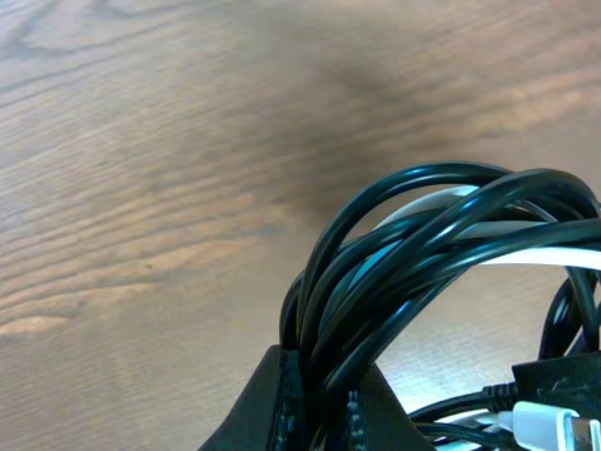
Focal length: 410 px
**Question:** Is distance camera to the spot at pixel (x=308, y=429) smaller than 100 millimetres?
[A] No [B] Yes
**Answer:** B

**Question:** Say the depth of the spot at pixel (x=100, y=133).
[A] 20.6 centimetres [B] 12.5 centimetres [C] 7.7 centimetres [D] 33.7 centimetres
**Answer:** D

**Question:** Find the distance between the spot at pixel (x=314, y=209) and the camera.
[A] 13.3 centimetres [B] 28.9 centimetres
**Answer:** B

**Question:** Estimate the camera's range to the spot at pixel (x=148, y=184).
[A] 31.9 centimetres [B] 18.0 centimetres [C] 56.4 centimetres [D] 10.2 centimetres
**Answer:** A

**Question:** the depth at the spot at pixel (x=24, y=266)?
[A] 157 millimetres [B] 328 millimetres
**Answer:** B

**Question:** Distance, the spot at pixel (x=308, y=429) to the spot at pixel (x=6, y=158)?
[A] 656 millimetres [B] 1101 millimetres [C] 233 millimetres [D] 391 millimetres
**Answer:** D

